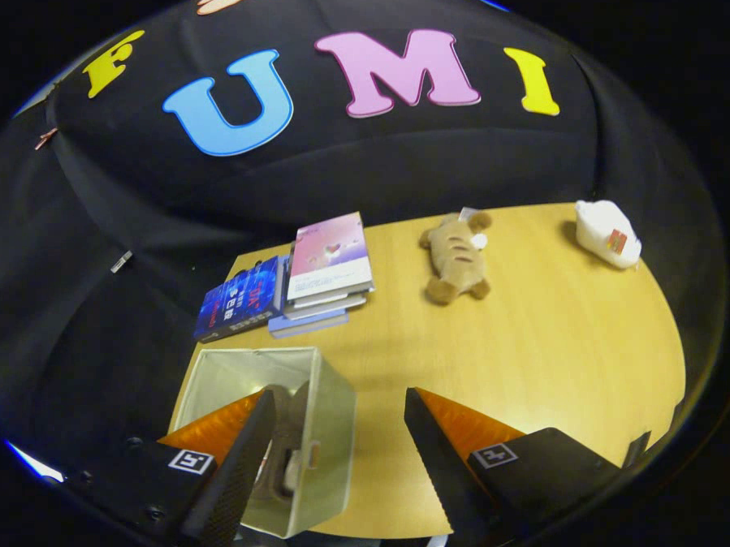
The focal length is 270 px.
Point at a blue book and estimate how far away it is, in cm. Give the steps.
Location: (285, 327)
Edges: (268, 329), (347, 313)
Size in pixels = √((347 - 268)² + (329 - 313)²) = 81 px
Actual size ≈ 17.0 cm
Distance from the camera = focal length × actual size / size in pixels = 270 × 17.0 / 81 = 56.7 cm
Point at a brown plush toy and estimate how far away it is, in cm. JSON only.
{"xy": [458, 262], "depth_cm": 46.1}
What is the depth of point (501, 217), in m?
0.592
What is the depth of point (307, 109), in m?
0.489
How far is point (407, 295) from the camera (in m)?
0.531
